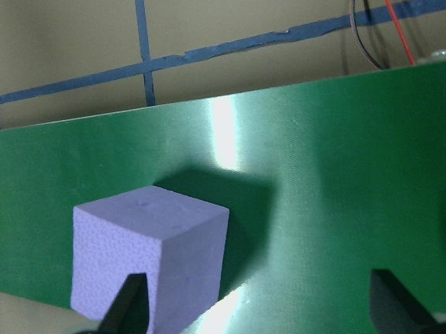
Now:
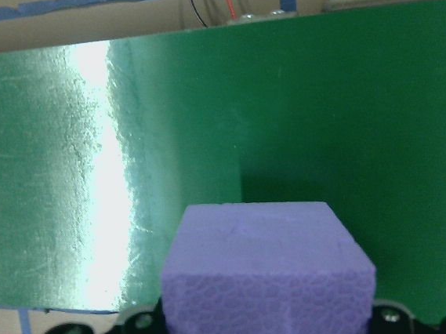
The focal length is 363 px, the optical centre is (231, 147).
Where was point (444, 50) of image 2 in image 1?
out of view
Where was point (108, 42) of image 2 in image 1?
[284, 89]
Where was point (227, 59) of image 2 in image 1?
[418, 102]
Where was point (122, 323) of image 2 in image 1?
on the gripper
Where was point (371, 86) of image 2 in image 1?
out of view
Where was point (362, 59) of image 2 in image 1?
out of view
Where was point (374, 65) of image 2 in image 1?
out of view
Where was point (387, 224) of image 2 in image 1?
out of view
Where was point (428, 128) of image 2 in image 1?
out of view
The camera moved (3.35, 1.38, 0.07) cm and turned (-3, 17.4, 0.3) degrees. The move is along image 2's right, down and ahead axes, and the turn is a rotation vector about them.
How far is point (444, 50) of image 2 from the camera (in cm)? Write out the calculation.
Same point in image 1: out of view, so can't triangulate
Estimated depth ≈ 15.7 cm
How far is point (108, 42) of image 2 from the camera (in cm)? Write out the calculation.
Same point in image 1: (284, 89)
Lens distortion: small
With the camera's turn undone = (284, 89) rotated by (3, -17.4, -0.3) degrees = (172, 69)
Shift in x = 172 - 108 = 64 px
Pixels from centre = 172 - 231 = -59 px
Depth = (focal length * move right - pixels from centre * move ahead) / shift = (363 * 3.35 - (-59) * 0.07) / 64 = (1216.05 - (-4.13)) / 64 = 1220.18 / 64 = 19.1 cm
